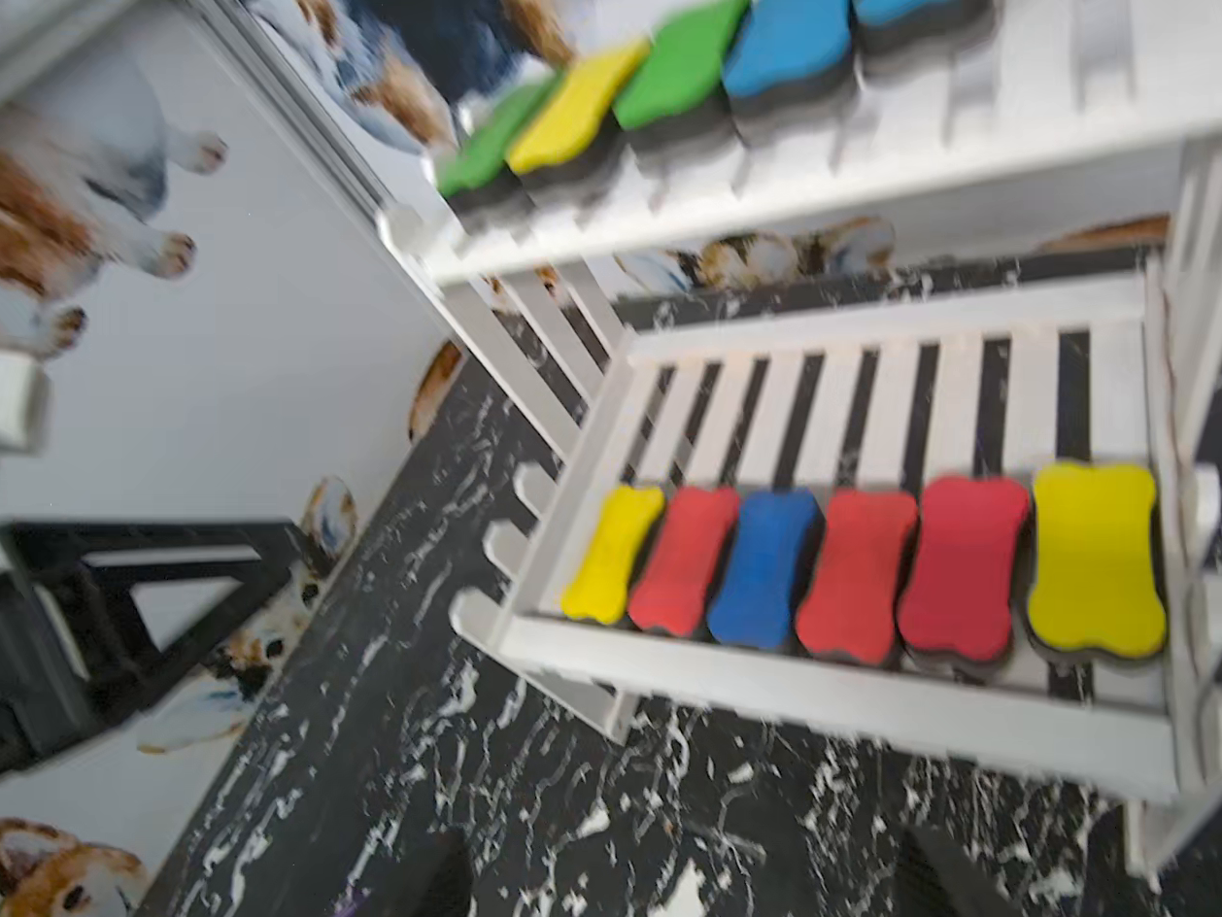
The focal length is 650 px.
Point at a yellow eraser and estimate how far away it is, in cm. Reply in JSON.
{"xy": [630, 508], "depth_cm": 32.6}
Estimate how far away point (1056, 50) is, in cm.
17.2
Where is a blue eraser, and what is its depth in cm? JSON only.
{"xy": [754, 609], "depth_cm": 26.6}
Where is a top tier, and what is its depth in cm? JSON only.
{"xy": [1110, 71], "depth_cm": 16.5}
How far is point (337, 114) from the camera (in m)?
0.697
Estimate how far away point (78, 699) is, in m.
0.198
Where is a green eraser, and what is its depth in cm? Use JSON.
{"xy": [475, 163], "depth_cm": 25.2}
